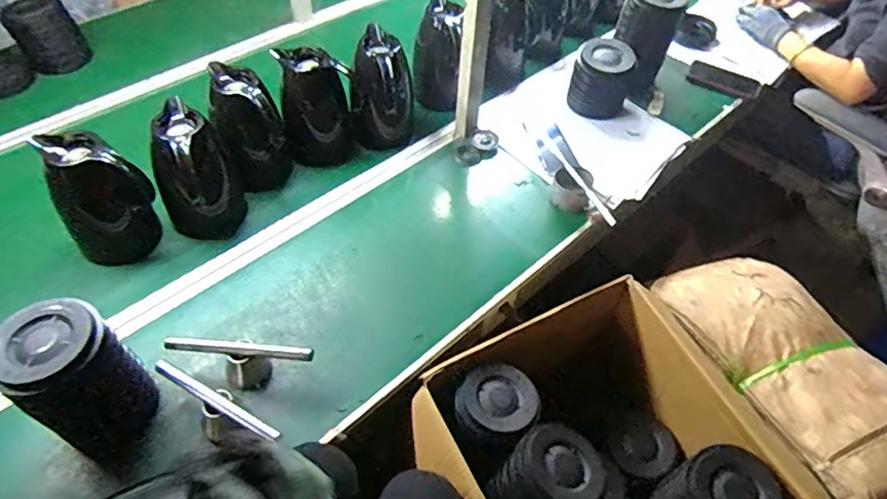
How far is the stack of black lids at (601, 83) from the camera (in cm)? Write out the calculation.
Edges: (612, 38), (590, 119)
Real size across the view ≈ 18.0 cm
Size in the image = √((612 − 590)² + (119 − 38)²) = 84 px
Focal length ≈ 580 px
Distance = focal length × real size ÷ size in the image = 580 × 18.0 ÷ 84 = 124.3 cm
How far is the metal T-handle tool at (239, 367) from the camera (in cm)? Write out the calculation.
Edges: (163, 345), (314, 354)
Real size across the view ≈ 21.2 cm
Size in the image = √((314 − 163)² + (354 − 345)²) = 151 px
Distance = focal length × real size ÷ size in the image = 580 × 21.2 ÷ 151 = 81.4 cm
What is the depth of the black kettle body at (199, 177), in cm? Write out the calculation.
Edges: (165, 101), (227, 240)
Real size across the view ≈ 25.6 cm
Size in the image = √((227 − 165)² + (240 − 101)²) = 152 px
Distance = focal length × real size ÷ size in the image = 580 × 25.6 ÷ 152 = 97.7 cm
